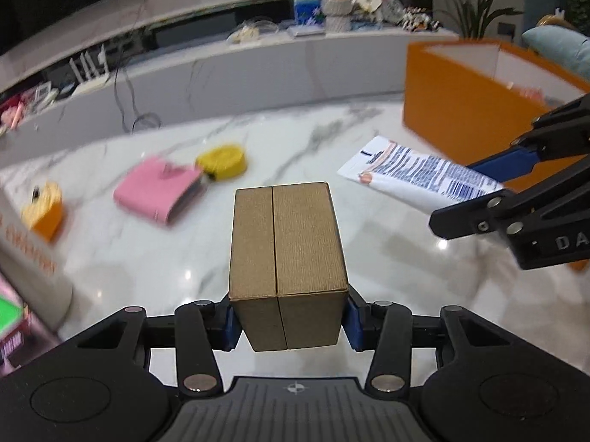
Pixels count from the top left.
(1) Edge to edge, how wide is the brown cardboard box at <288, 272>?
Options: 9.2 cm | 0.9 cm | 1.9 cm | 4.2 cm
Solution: 4.2 cm
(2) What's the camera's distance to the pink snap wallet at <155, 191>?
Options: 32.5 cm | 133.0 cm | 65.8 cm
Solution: 32.5 cm
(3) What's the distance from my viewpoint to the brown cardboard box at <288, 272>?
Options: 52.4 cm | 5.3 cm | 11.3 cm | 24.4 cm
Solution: 11.3 cm
